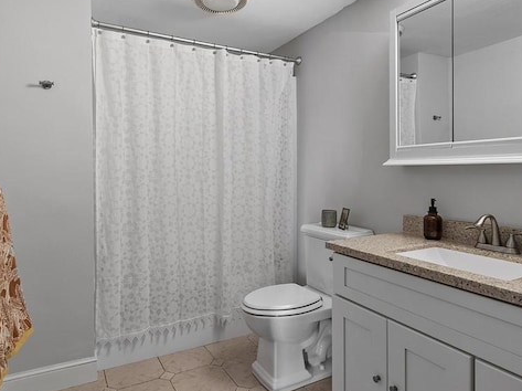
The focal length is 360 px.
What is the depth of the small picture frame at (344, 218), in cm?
234.4
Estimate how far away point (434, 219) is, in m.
1.800
